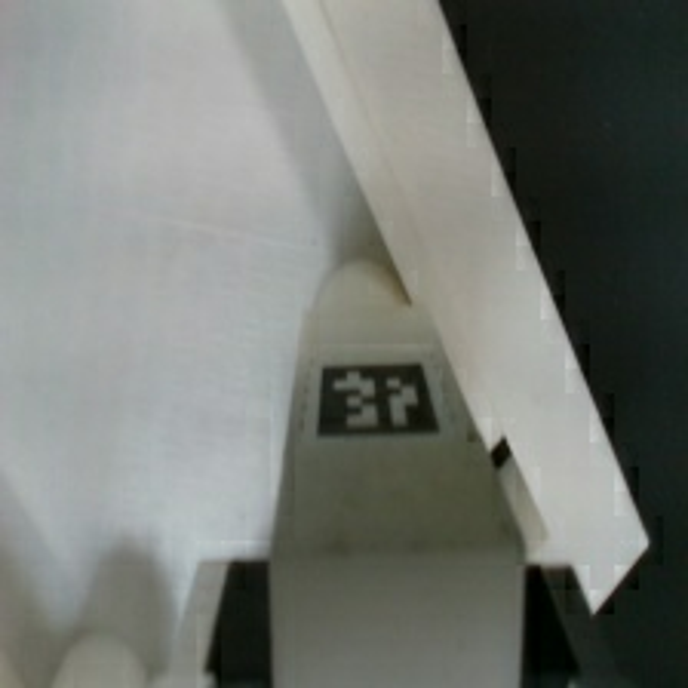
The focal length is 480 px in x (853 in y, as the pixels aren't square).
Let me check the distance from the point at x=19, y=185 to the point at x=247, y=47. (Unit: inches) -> Approximately 2.8in.
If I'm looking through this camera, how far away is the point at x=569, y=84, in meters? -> The depth is 0.140m.
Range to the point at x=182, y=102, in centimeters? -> The depth is 13.9cm.
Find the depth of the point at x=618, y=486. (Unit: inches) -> 5.2in from the camera.
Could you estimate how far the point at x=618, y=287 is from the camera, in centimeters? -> The point at x=618, y=287 sits about 15.0cm away.
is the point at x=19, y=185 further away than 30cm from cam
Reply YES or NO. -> NO
